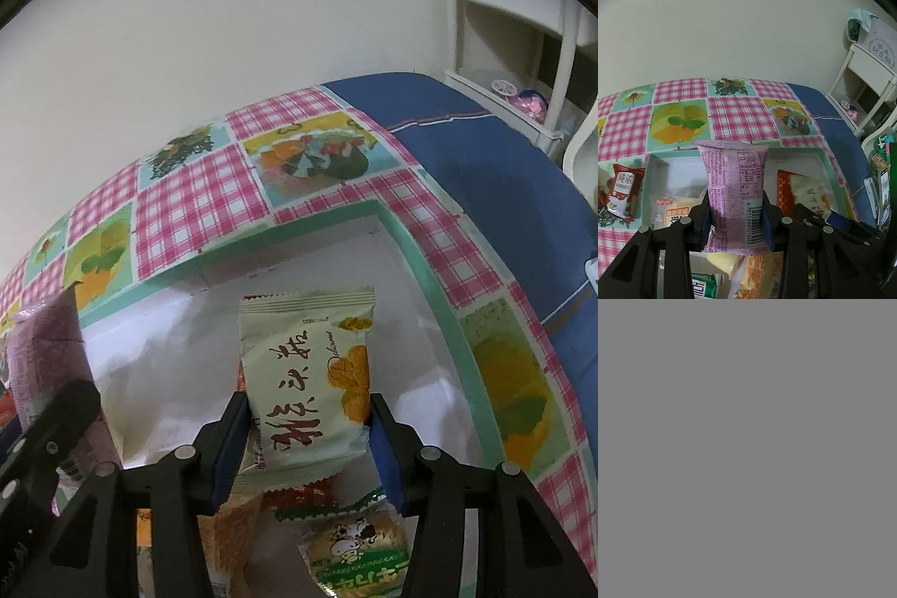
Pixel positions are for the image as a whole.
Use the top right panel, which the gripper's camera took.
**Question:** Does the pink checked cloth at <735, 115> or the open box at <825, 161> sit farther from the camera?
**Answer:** The pink checked cloth

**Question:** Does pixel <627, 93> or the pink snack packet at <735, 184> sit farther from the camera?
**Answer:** Pixel <627, 93>

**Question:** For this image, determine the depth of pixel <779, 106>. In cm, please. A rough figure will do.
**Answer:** 33 cm

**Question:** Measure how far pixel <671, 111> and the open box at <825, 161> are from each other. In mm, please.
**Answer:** 311 mm

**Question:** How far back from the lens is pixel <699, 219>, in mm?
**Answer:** 75 mm

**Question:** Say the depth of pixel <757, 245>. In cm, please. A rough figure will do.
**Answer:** 9 cm

